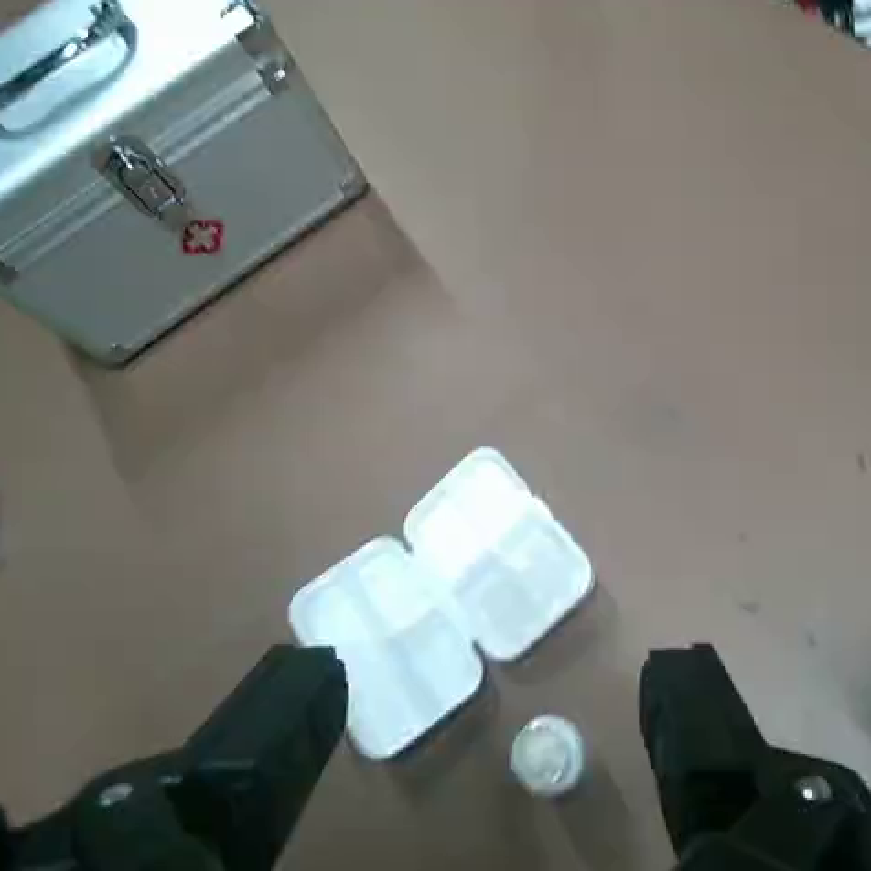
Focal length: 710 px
The image puts the medicine box at a depth of 16 in.
The segment joining the medicine bottle seen at (548, 754) and the medicine box seen at (443, 599) has a length of 4 in.
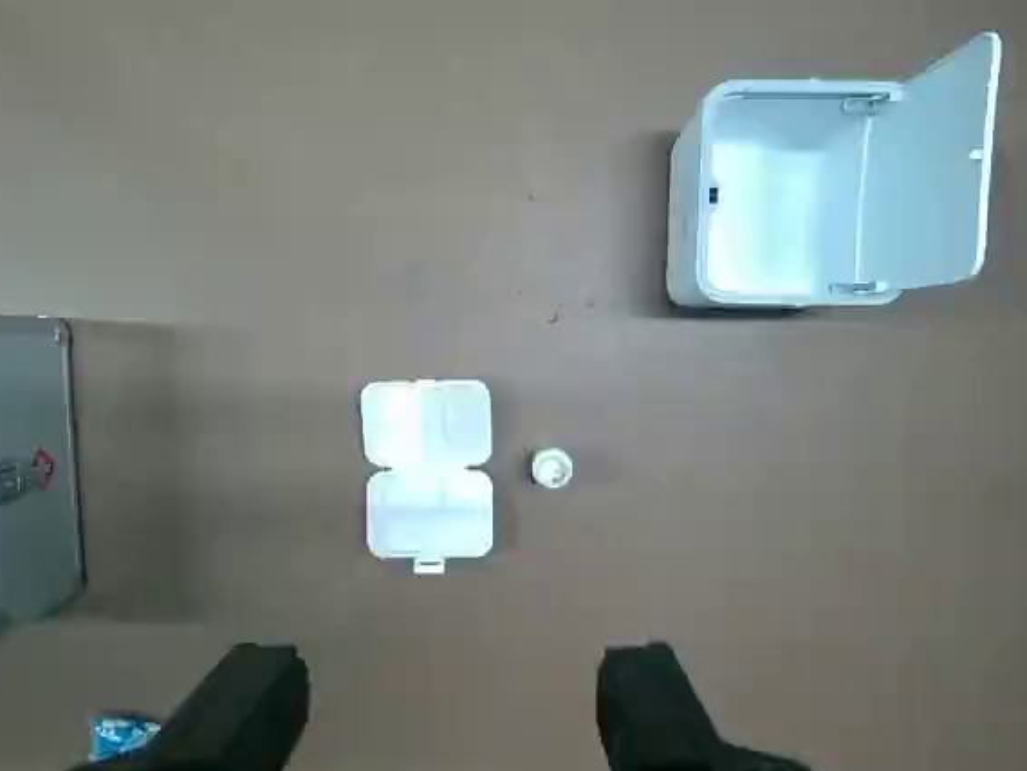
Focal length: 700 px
The image puts the small white medicine box at a depth of 24 in.
The segment joining the tiny white medicine bottle seen at (551, 470) and the small white medicine box seen at (425, 470) has a length of 4 in.
